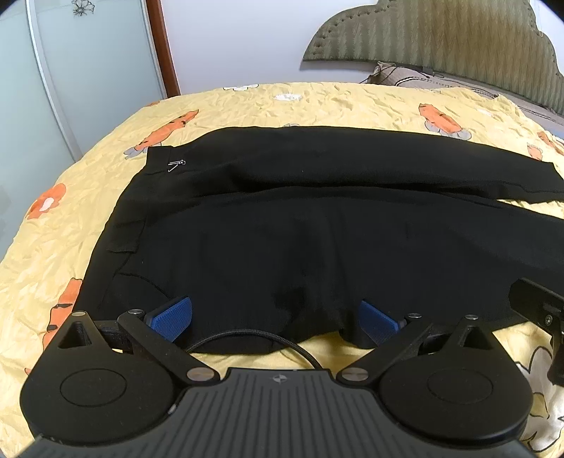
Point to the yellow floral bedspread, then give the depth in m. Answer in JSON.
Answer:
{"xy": [316, 102], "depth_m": 0.512}

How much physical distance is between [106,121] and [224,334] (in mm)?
1046

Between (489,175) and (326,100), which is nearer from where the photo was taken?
(489,175)

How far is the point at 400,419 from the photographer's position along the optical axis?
4.2cm

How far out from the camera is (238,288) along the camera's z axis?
0.664ft

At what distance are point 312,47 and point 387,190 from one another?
119.1 cm

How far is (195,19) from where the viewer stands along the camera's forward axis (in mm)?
969

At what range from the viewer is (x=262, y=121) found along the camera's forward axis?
449mm

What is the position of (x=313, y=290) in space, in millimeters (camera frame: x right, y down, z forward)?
(24, 38, 175)

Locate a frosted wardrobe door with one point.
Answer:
(70, 70)

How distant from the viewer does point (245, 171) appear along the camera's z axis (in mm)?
286

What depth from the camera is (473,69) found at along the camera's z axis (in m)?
0.92

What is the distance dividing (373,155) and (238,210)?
171mm

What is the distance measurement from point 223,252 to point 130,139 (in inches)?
16.73

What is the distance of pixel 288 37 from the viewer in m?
1.04

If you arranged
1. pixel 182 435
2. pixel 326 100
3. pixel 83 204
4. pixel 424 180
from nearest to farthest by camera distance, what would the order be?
pixel 182 435 < pixel 424 180 < pixel 83 204 < pixel 326 100

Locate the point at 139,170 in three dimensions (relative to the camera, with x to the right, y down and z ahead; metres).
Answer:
(-0.219, -0.103, 0.364)

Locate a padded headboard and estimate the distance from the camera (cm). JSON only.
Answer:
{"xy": [440, 38], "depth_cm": 85.9}

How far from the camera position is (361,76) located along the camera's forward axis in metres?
1.14

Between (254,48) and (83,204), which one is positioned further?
(254,48)
